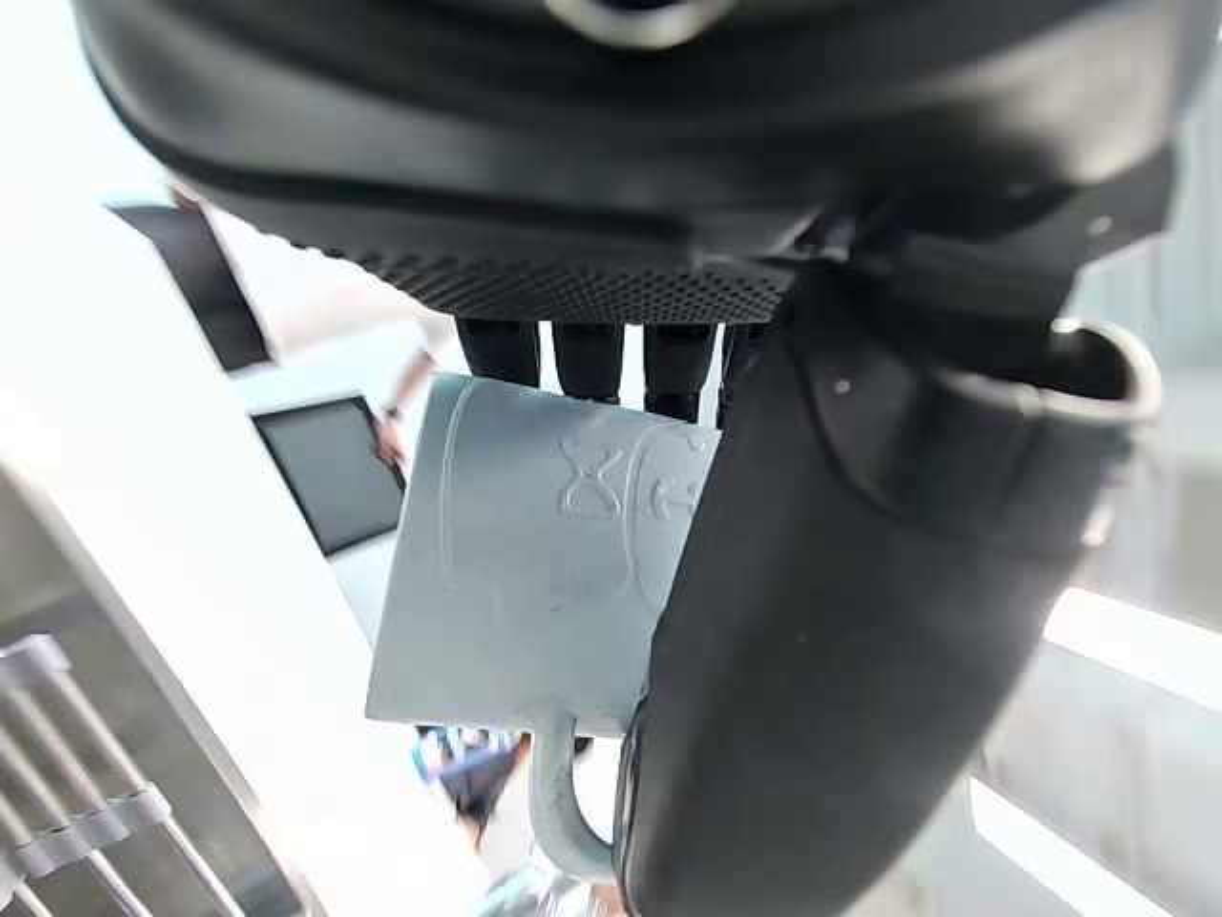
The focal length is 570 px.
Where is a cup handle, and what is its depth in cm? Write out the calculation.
Pixel: (566, 835)
Edge pixels: (540, 728), (584, 880)
Size in the image = √((584 − 540)² + (880 − 728)²) = 158 px
True size ≈ 2.6 cm
Distance from the camera = focal length × true size ÷ size in the image = 570 × 2.6 ÷ 158 = 9.4 cm
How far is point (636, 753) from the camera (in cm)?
8.3
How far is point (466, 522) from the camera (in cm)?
10.2
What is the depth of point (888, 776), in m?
0.061
